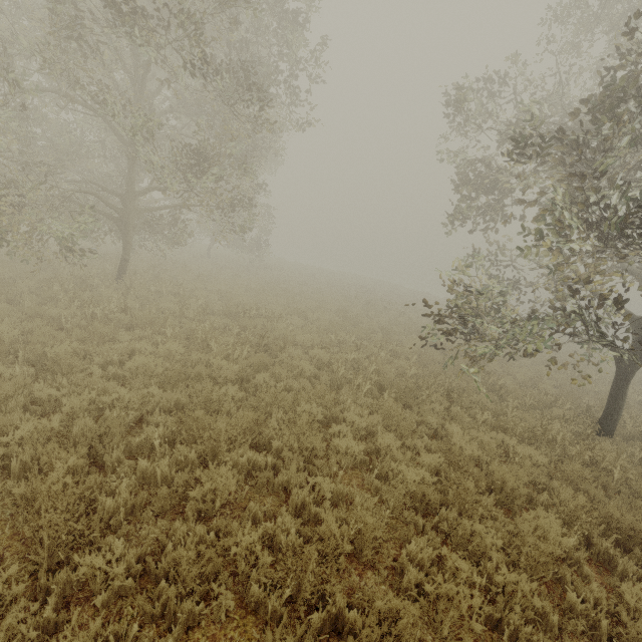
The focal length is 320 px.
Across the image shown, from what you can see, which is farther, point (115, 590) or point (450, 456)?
point (450, 456)

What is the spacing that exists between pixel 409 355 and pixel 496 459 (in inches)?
206

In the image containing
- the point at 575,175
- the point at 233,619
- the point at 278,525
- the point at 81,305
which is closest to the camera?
the point at 233,619

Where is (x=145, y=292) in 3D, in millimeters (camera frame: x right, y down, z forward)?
(-6258, -1022, 11477)

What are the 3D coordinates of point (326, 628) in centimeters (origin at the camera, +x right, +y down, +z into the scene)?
(5, 305, 319)

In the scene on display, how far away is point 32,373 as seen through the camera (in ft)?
19.2

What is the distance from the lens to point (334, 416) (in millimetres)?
6879

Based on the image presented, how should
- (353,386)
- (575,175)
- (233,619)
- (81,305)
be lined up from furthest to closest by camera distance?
(81,305) → (353,386) → (575,175) → (233,619)

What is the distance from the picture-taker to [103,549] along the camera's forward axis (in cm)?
326

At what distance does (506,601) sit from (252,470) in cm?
351

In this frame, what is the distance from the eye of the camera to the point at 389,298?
28.8 meters

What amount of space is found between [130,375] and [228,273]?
14.8 meters

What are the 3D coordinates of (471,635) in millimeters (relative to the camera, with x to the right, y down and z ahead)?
(1650, 3437, 3508)

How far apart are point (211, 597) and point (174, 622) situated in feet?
1.12

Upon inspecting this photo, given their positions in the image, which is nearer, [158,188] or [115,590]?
[115,590]

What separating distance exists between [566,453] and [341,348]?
6.60 metres

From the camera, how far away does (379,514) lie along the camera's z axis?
431 centimetres

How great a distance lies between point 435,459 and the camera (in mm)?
5801

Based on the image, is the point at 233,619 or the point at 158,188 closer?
the point at 233,619

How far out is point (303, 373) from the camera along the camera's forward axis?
828cm

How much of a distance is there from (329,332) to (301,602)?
9.05 meters

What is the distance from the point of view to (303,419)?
564 centimetres
